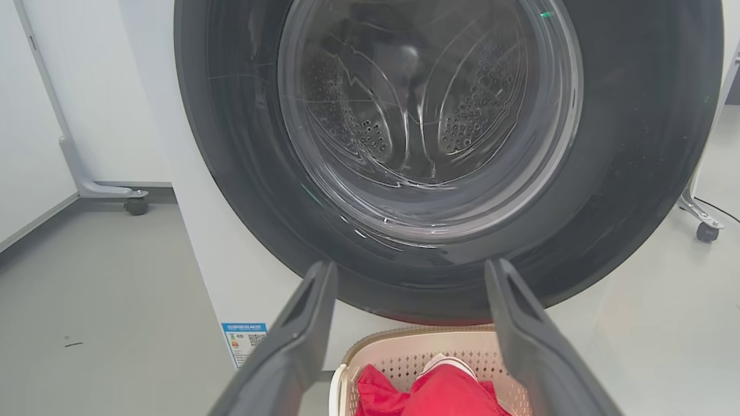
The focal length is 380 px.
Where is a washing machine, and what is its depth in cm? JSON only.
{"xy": [431, 92], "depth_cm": 43.6}
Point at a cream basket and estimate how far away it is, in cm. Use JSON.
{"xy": [396, 350], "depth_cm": 53.2}
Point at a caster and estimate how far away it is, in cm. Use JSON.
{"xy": [706, 233], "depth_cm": 103.7}
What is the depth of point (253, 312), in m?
0.536
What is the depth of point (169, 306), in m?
0.766
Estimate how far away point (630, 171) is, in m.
0.323
